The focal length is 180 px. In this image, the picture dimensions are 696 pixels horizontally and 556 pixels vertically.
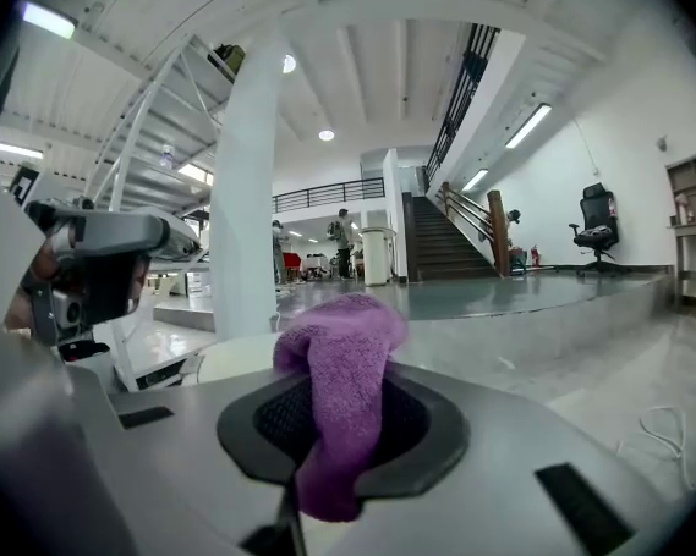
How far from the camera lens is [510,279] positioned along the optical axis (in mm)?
1831

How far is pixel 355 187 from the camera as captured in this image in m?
6.393

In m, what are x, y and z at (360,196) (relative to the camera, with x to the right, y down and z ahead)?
(0.442, -3.004, 6.391)

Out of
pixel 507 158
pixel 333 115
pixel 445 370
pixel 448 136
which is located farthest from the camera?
pixel 333 115

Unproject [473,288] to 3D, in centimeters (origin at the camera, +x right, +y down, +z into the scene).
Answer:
(108.1, 10.1, 140.3)

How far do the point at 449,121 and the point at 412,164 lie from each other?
4.063 meters

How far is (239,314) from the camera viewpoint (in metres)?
0.778

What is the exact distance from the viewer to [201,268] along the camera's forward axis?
815 millimetres

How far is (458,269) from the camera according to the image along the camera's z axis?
2441mm

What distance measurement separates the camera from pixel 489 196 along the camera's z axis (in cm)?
212.8

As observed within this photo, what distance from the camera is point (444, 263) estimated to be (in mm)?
2629

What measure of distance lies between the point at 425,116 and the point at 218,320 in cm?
866.9

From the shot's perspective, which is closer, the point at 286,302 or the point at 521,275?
the point at 286,302

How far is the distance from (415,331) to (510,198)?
4367mm

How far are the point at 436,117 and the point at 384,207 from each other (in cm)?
422.3

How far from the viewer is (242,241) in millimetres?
811

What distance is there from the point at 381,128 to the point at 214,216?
770.9cm

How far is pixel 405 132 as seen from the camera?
5679 millimetres

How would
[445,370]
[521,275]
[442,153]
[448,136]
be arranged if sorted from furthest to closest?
1. [442,153]
2. [448,136]
3. [521,275]
4. [445,370]

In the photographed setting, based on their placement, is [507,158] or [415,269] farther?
[507,158]

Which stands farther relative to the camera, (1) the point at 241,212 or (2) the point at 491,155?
(2) the point at 491,155

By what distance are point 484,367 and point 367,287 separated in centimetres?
157.6

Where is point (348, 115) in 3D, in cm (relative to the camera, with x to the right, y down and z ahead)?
(-2.5, -601.6, 546.7)
